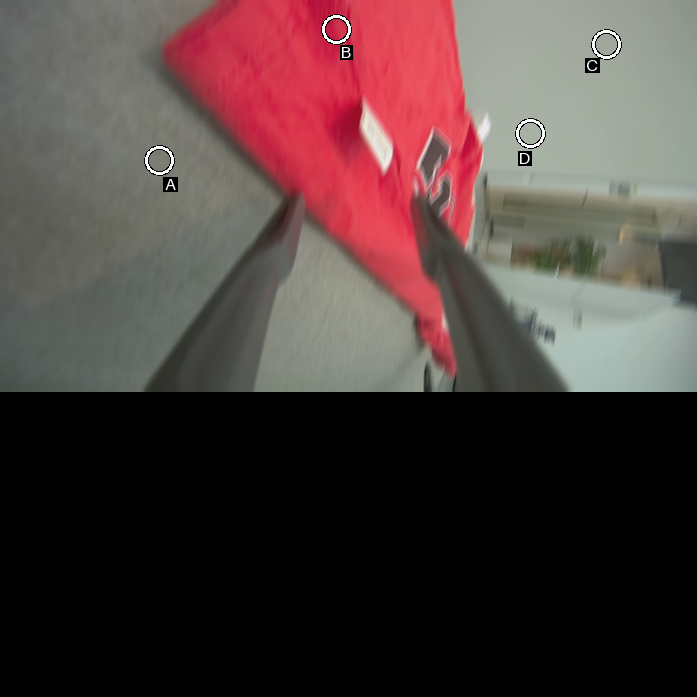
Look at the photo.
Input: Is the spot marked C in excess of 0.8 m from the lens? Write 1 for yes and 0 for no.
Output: 0
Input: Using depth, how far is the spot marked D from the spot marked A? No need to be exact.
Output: 0.88 m
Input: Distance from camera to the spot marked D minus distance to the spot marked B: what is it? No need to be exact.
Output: 0.64 m
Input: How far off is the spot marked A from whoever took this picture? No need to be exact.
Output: 0.08 m
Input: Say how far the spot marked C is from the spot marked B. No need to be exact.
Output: 0.69 m
